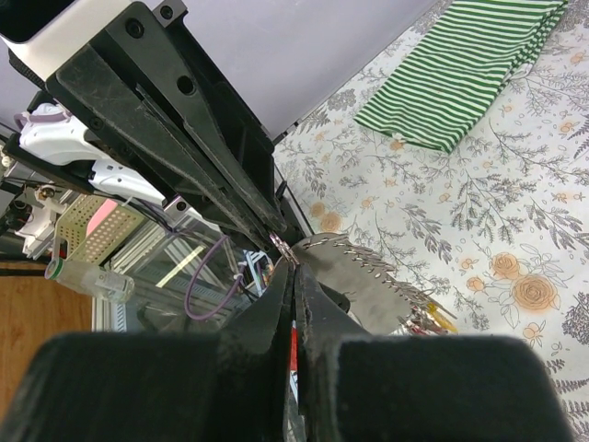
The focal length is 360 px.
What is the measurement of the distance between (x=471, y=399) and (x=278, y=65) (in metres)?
0.75

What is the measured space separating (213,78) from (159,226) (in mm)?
688

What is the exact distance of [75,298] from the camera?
6.748 ft

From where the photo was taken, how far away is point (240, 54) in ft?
2.19

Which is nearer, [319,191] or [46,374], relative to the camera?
[46,374]

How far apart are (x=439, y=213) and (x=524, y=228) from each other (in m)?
0.10

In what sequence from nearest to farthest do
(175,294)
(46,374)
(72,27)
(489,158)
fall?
(46,374) → (72,27) → (489,158) → (175,294)

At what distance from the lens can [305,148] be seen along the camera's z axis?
68.9 centimetres

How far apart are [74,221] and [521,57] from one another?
45.59 inches

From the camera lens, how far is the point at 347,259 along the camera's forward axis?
17.0 cm

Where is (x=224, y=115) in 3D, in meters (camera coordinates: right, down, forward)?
(-0.039, -0.059, 0.193)

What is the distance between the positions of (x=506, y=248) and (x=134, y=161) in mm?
403

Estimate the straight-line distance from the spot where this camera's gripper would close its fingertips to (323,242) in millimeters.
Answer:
24

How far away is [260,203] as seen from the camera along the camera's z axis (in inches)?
5.93

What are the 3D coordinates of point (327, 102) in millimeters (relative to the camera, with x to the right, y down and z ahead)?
(58, -242, 711)

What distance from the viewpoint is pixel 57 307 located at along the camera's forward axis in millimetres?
1944

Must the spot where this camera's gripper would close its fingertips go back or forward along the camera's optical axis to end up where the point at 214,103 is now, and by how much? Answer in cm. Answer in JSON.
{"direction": "forward", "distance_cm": 3.9}

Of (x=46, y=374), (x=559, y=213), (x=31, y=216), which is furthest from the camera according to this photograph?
(x=31, y=216)

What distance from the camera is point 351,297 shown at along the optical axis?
174 millimetres

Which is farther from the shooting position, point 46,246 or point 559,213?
point 46,246

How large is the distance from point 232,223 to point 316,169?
18.66 inches

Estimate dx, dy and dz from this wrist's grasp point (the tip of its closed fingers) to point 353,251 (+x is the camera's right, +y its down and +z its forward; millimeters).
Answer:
(27, -6, 21)

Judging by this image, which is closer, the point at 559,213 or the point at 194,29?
the point at 559,213

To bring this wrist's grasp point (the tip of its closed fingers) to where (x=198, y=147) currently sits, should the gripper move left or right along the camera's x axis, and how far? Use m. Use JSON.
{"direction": "left", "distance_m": 0.045}

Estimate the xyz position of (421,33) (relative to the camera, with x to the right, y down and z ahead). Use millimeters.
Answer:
(222, -346, 644)

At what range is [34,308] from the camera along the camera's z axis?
1.86 meters

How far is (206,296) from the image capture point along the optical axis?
0.68 metres
